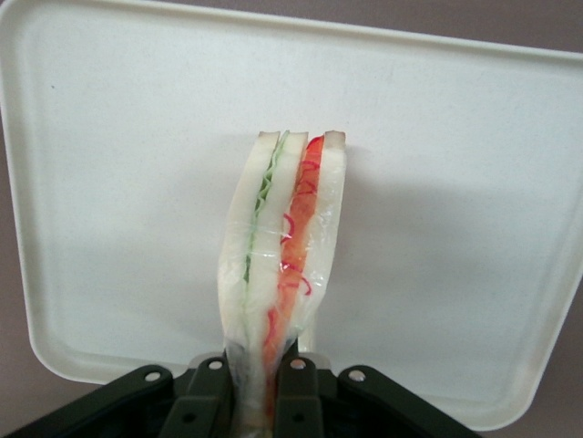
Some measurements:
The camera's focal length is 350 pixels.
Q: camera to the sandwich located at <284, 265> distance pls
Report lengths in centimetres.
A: ~13.8cm
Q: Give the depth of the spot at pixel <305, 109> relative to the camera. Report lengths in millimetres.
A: ~219mm
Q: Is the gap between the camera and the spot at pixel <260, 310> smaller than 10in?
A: Yep
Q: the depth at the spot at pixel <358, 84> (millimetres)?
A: ~213mm
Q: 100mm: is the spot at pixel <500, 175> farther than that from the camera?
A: Yep
